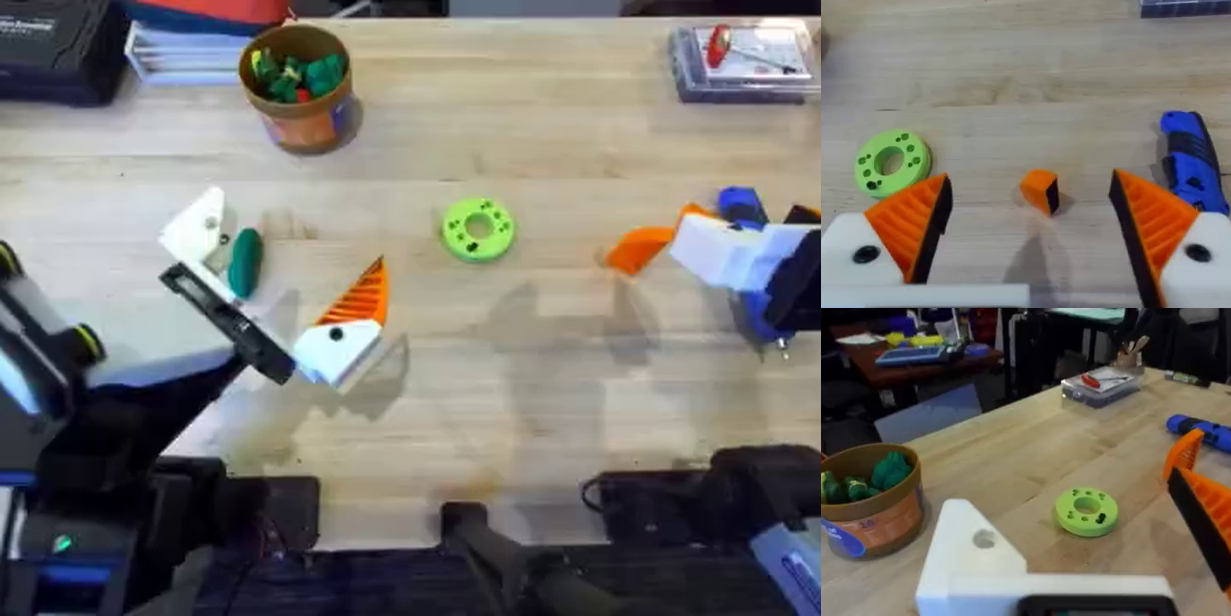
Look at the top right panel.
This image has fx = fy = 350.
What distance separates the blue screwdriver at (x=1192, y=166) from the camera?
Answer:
35.1 cm
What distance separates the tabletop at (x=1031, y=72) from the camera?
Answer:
46.8 cm
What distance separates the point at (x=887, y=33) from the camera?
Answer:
53.0 cm
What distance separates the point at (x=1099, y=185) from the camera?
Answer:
39.3 cm
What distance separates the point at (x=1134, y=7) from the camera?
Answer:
49.6 cm
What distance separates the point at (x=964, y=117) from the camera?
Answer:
45.1 cm
